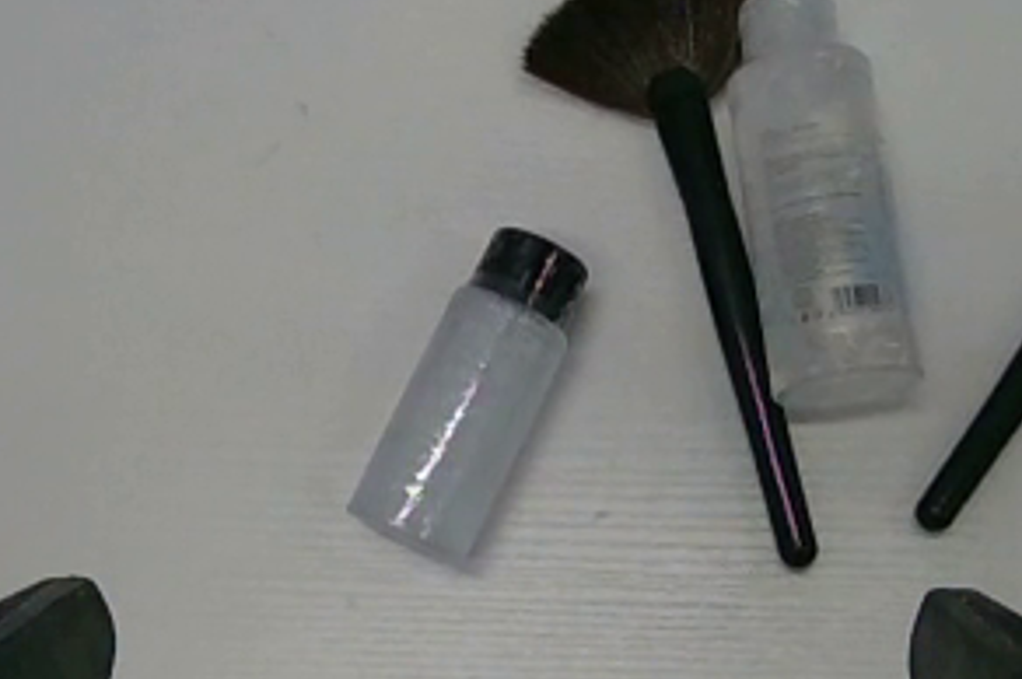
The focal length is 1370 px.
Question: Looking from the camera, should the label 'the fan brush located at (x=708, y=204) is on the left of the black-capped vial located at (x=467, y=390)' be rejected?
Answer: yes

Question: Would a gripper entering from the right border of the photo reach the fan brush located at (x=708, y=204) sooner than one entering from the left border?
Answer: yes

